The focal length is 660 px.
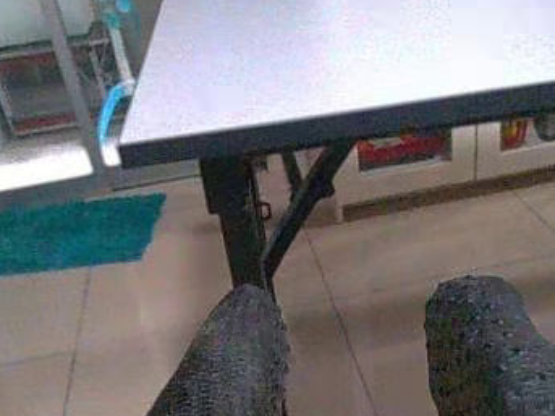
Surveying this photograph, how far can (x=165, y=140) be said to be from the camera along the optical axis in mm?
438

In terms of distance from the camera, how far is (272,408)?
2.94 inches

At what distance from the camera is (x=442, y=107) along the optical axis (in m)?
0.437

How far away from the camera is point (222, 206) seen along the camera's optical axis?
0.502m

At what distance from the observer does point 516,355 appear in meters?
0.072

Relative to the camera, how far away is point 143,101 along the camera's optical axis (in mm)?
507

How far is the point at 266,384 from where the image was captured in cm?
7.6

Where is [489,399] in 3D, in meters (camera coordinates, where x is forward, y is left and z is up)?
(0.071, -0.024, -0.021)

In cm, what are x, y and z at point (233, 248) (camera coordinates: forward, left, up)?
(52.0, 3.5, -3.2)

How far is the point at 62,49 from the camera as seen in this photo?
167.8 cm

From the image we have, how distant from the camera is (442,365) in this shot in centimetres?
8.7

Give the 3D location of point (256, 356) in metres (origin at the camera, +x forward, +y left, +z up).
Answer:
(0.078, 0.003, -0.018)
